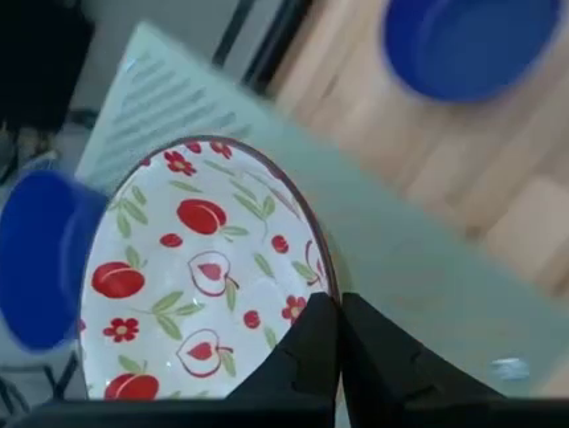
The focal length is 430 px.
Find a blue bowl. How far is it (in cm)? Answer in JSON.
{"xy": [465, 45], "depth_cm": 32.5}
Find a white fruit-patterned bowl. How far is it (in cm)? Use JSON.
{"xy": [209, 263], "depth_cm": 16.5}
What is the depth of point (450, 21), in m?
0.331
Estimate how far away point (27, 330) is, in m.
0.290
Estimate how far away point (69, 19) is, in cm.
209.6
